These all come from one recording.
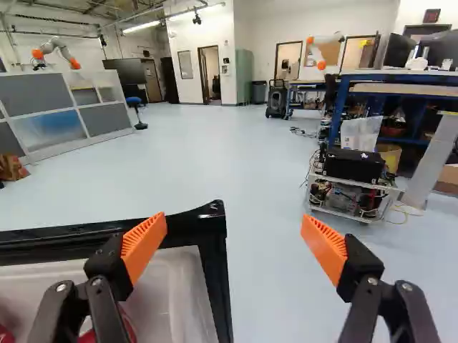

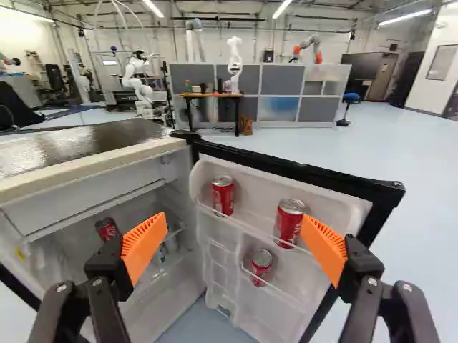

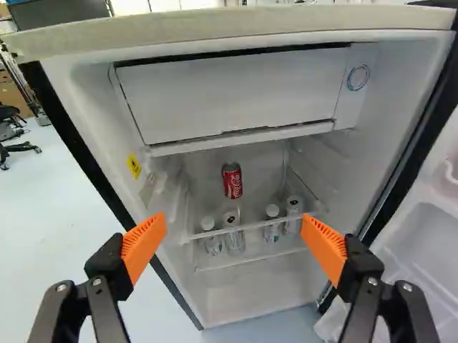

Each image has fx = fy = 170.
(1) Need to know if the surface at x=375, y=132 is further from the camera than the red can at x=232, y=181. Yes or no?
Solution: No.
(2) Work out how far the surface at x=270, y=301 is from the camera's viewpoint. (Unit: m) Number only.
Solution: 0.62
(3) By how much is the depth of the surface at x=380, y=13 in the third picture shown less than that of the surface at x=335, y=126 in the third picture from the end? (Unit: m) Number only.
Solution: 1.73
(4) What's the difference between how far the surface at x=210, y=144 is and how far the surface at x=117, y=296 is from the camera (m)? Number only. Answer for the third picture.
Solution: 0.20
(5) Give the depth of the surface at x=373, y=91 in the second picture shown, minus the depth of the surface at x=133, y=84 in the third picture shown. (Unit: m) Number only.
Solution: 7.19
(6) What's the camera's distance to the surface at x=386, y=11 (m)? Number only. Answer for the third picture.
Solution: 0.16
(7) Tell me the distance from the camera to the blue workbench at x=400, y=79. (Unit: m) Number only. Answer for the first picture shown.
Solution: 1.46
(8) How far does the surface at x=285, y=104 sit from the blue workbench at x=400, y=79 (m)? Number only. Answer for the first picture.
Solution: 3.32
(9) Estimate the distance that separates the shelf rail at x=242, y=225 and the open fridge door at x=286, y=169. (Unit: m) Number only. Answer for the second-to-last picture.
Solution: 0.18
